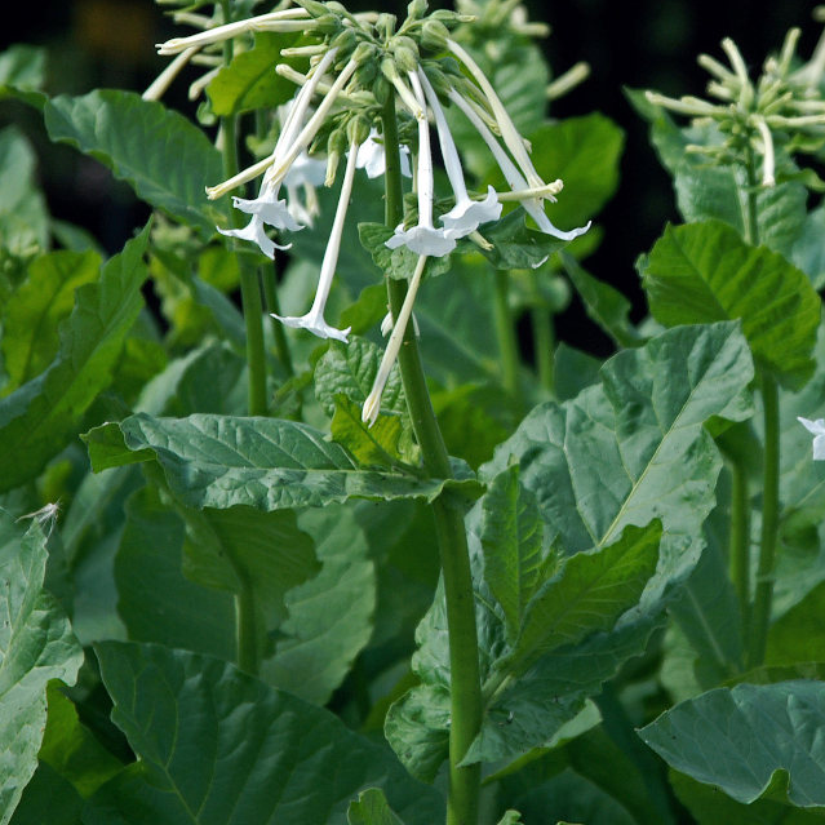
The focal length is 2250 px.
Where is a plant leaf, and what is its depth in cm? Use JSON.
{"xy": [252, 461], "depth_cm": 89.0}
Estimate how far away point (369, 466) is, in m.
0.904
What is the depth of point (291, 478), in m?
0.882
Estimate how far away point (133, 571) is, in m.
1.085
